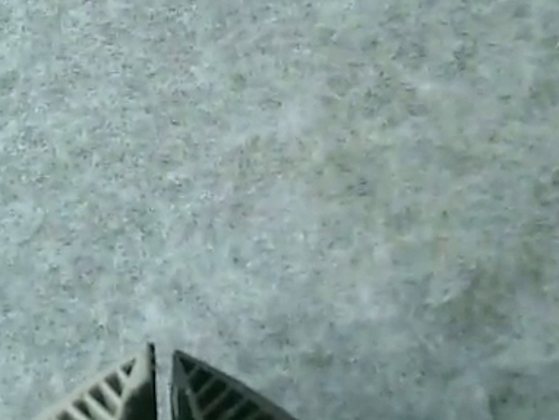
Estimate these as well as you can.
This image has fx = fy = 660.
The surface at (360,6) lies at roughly 0.227 m from the camera.
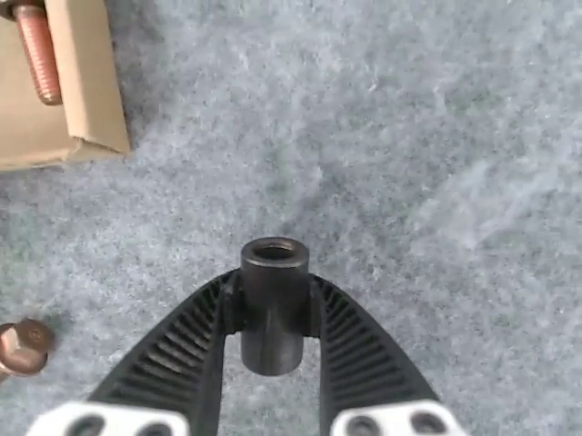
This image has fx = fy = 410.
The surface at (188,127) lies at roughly 0.151 m from the camera.
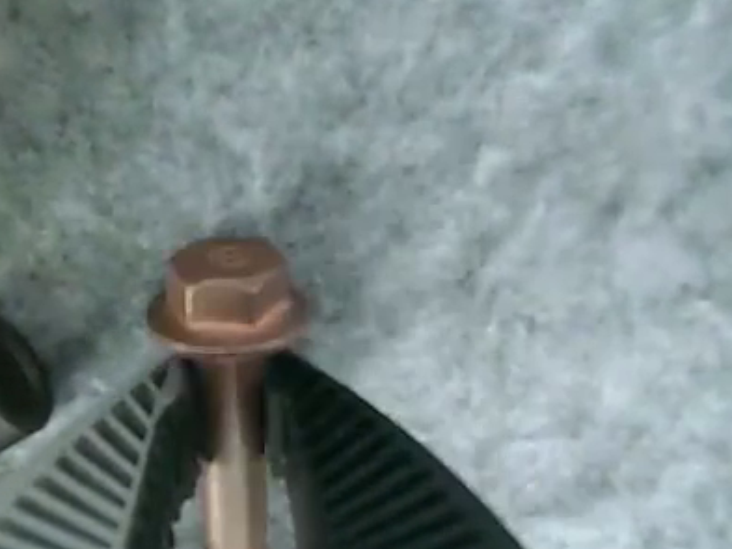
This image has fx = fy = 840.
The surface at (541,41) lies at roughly 0.107 m from the camera.
